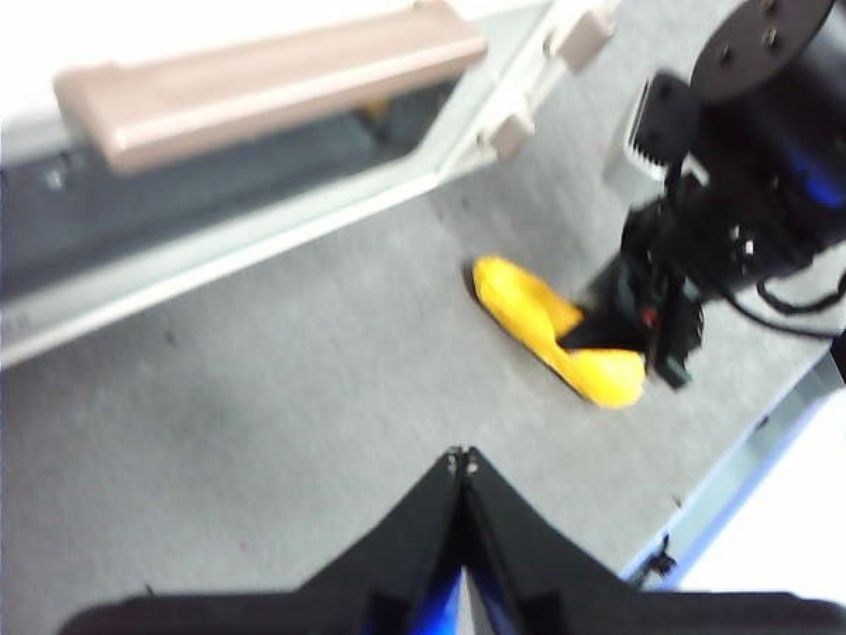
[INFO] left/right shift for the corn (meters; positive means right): 0.054
